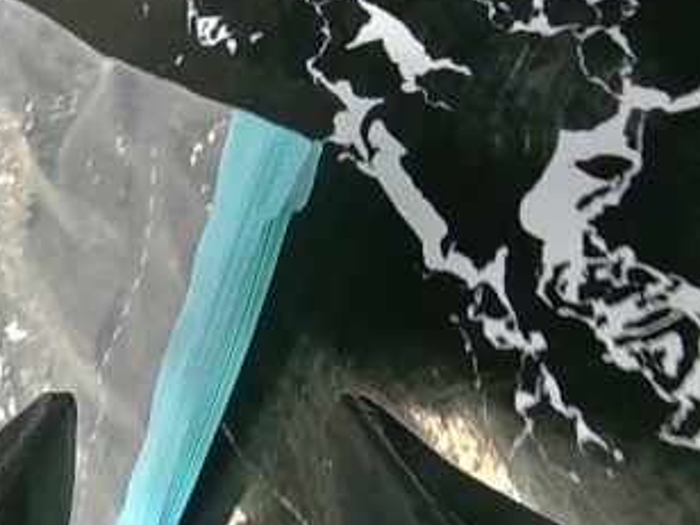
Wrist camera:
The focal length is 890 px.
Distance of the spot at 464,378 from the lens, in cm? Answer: 16.9 cm.
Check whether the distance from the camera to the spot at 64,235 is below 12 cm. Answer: No.
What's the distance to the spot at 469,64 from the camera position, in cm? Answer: 15.8 cm from the camera.
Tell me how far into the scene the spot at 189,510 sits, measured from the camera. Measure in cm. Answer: 19.7 cm or so.
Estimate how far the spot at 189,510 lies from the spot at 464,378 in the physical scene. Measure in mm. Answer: Roughly 73 mm in a straight line.
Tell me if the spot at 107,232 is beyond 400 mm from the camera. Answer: No.
